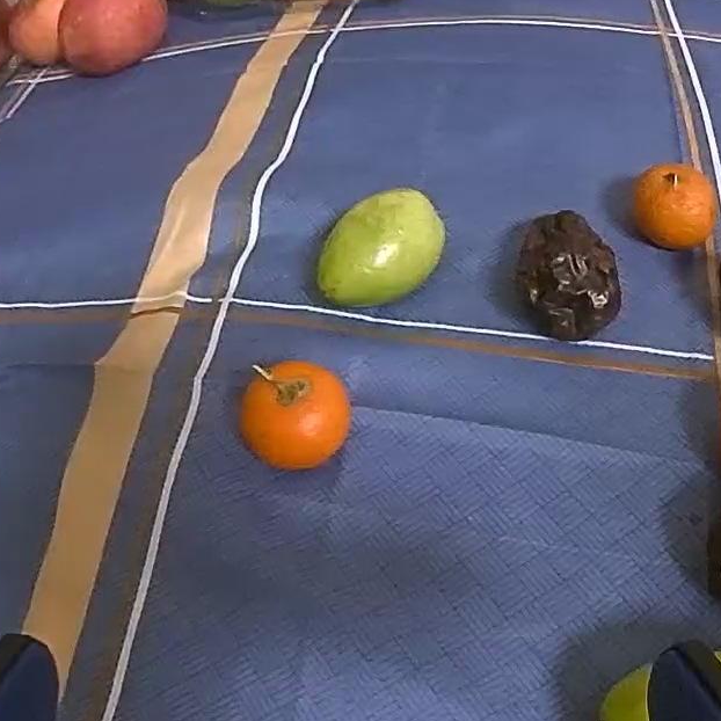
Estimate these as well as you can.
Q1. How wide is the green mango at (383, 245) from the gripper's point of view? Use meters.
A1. Something like 0.051 m.

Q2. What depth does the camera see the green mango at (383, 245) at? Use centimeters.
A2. It's roughly 24.5 cm from the lens.

